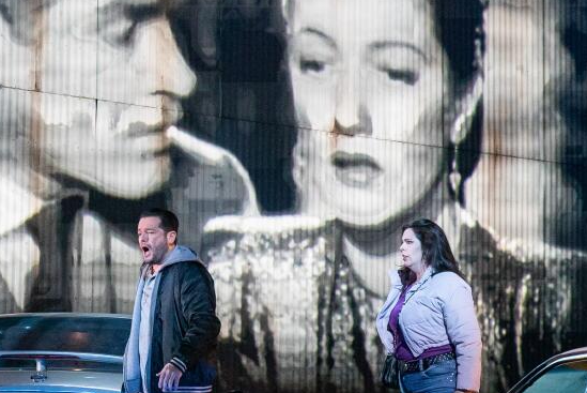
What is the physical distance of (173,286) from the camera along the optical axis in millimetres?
6990

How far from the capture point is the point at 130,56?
13686mm

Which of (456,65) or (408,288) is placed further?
(456,65)

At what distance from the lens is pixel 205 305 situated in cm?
693

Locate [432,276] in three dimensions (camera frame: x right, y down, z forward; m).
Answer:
(0.74, 0.42, 7.53)

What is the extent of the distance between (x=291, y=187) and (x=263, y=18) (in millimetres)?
1734

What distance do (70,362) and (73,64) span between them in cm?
644

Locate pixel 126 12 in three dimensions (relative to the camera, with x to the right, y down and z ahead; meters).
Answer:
(-1.61, -1.78, 13.74)

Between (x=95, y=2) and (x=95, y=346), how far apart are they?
19.0 ft

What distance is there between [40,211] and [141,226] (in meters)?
6.22

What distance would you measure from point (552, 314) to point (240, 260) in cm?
356

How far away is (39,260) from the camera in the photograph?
513 inches

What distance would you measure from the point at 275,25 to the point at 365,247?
2432 millimetres

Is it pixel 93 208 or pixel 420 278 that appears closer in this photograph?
pixel 420 278

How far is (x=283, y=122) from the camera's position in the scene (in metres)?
14.3

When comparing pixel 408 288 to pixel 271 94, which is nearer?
pixel 408 288

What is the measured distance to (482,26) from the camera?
50.7 feet

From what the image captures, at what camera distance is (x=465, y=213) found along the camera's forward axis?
1509 centimetres

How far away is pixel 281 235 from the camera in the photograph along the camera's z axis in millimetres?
14106

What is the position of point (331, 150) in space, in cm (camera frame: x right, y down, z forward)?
(39, -47, 1448)

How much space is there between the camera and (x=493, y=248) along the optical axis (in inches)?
593
